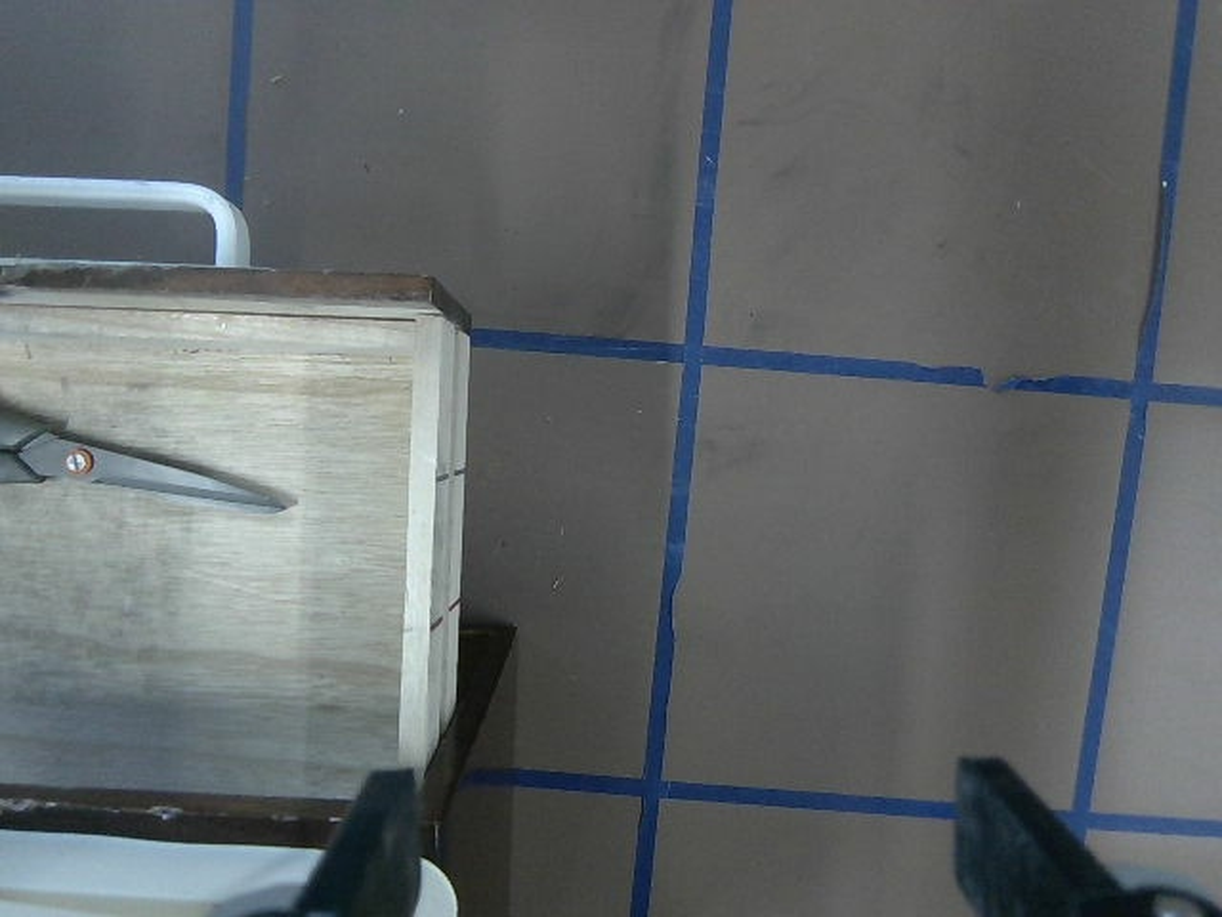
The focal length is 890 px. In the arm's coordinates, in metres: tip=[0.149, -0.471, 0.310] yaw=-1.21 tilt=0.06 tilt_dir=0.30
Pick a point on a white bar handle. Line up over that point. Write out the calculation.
White bar handle: pixel (20, 190)
Going straight down, the gripper lands at: (641, 545)
Gap right in the picture ~ -0.220 m
Gap up in the picture ~ 0.153 m
Picture right, in the arm's axes = (cos(yaw), sin(yaw)) = (cos(-1.21), sin(-1.21)) = (0.353, -0.936)
Picture up, in the arm's axes = (-sin(yaw), cos(yaw)) = (0.936, 0.353)
Move = gap right * picture right + gap up * picture up = -0.220 * (0.353, -0.936) + 0.153 * (0.936, 0.353) = (0.066, 0.260) m
Goal = tip + move = (0.149, -0.471) + (0.066, 0.260) = (0.215, -0.211) m
Length of the move = sqrt(0.066**2 + 0.260**2) = 0.268 m
Lined up already (within 0.02 m)? 0.268 >= 0.02, so no
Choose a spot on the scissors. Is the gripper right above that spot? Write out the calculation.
Scissors: pixel (35, 457)
Going straight down, the gripper lands at: (641, 545)
Gap right in the picture ~ -0.237 m
Gap up in the picture ~ 0.056 m
Picture right, in the arm's axes = (cos(yaw), sin(yaw)) = (cos(-1.21), sin(-1.21)) = (0.353, -0.936)
Picture up, in the arm's axes = (-sin(yaw), cos(yaw)) = (0.936, 0.353)
Move = gap right * picture right + gap up * picture up = -0.237 * (0.353, -0.936) + 0.056 * (0.936, 0.353) = (-0.031, 0.242) m
Goal = tip + move = (0.149, -0.471) + (-0.031, 0.242) = (0.118, -0.229) m
Length of the move = sqrt((-0.031)**2 + 0.242**2) = 0.244 m
Lined up (within 0.02 m)? 0.244 >= 0.02, so no
